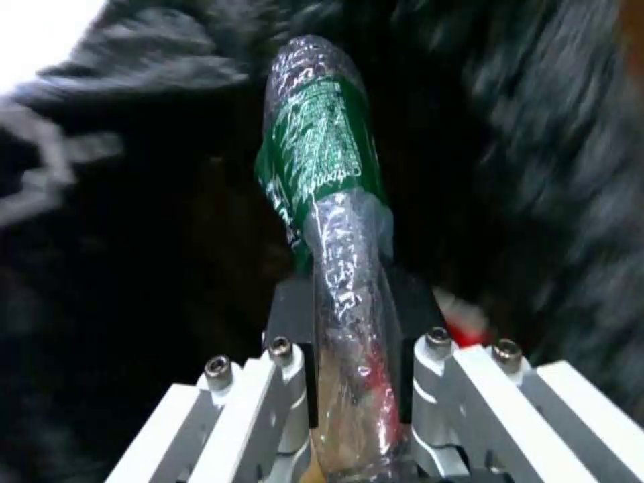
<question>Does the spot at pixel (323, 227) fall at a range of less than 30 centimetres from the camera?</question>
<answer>yes</answer>
